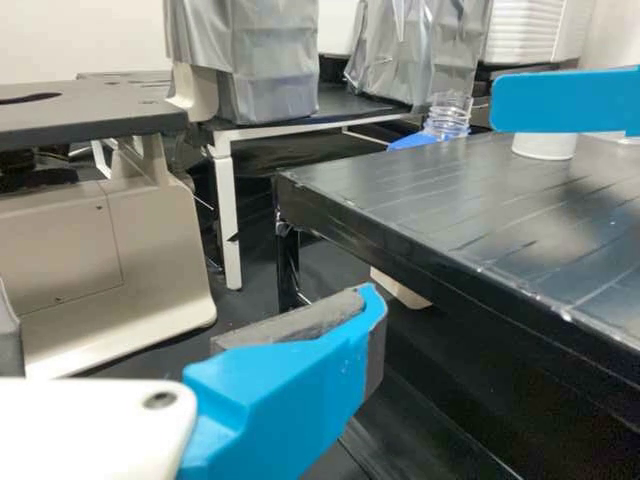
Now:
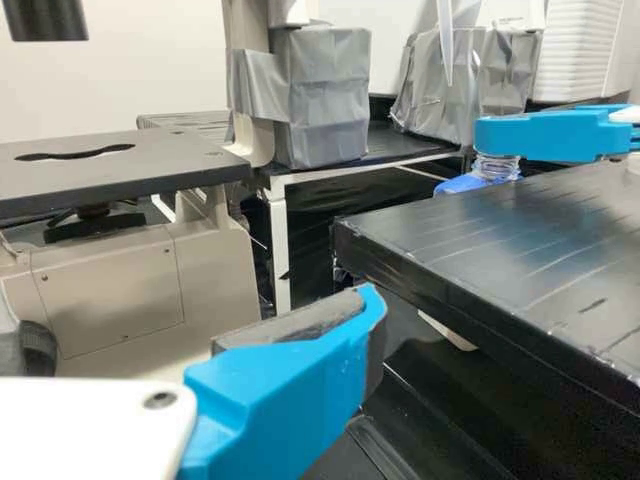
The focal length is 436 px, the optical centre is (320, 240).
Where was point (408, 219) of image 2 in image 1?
[357, 171]
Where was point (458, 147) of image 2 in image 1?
[410, 107]
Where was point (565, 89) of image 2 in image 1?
[516, 51]
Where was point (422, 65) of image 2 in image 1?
[375, 21]
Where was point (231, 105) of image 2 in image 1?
[170, 53]
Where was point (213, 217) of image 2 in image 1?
[151, 172]
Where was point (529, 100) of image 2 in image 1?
[480, 61]
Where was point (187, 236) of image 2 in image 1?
[122, 192]
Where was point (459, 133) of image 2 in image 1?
[411, 93]
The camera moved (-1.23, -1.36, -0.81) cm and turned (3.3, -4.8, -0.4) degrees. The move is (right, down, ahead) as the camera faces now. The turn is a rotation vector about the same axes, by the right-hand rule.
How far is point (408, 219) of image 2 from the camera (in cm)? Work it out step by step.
Same point in image 1: (357, 171)
Lens distortion: small
With the camera's turn undone = (357, 171) rotated by (-3.3, 4.8, 0.4) degrees = (394, 196)
Disparity in y = 196 - 219 = -23 px
Pixels from centre = 196 - 240 = -44 px
Depth = (focal length * move down - pixels from centre * move ahead) / disparity = (436 * (-1.36) - (-44) * (-0.81)) / (-23) = (-592.96 - 35.64) / (-23) = -628.6 / (-23) = 27.3 cm
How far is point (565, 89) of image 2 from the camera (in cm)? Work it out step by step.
Same point in image 1: (516, 51)
Lens distortion: small
With the camera's turn undone = (516, 51) rotated by (-3.3, 4.8, 0.4) degrees = (558, 74)
Disparity in y = 74 - 89 = -15 px
Pixels from centre = 74 - 240 = -166 px
Depth = (focal length * move down - pixels from centre * move ahead) / disparity = (436 * (-1.36) - (-166) * (-0.81)) / (-15) = (-592.96 - 134.46) / (-15) = -727.42 / (-15) = 48.5 cm
